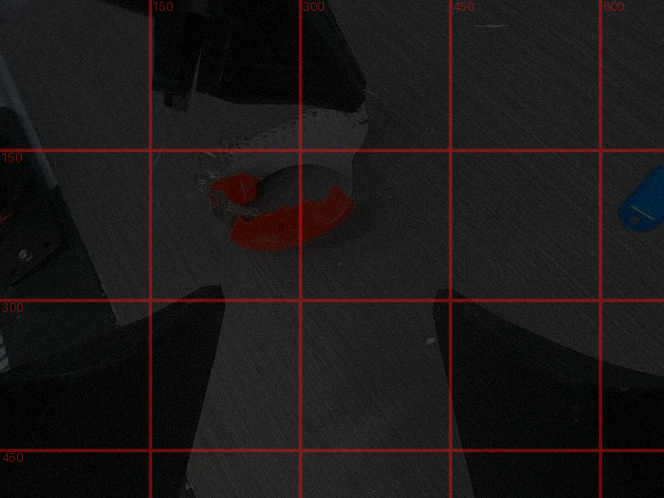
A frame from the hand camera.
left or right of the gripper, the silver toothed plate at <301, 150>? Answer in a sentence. The side of the gripper that the silver toothed plate at <301, 150> is on is the left.
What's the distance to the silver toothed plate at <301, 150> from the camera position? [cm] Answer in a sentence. The distance between the lens and the silver toothed plate at <301, 150> is 30.9 cm.
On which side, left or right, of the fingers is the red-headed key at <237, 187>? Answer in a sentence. With respect to the fingers, the red-headed key at <237, 187> is located on the left.
